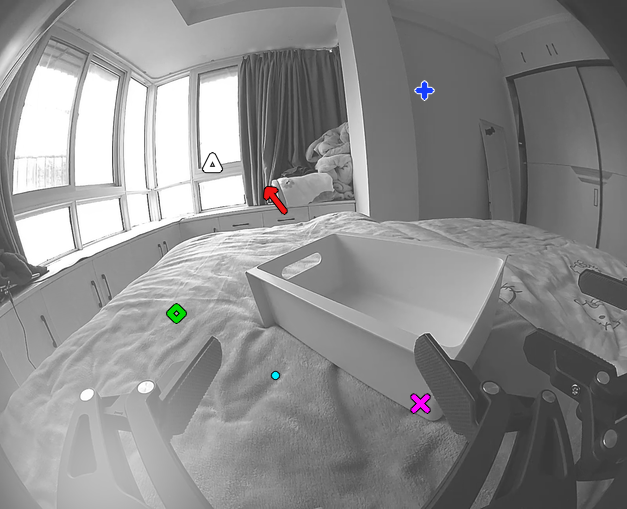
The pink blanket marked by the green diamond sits 381 mm from the camera.
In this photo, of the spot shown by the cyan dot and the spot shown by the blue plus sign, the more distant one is the spot shown by the blue plus sign.
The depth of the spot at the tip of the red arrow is 2122 mm.
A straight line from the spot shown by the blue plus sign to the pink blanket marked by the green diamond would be 2146 mm long.
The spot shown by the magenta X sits 169 mm from the camera.
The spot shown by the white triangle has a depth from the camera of 2176 mm.
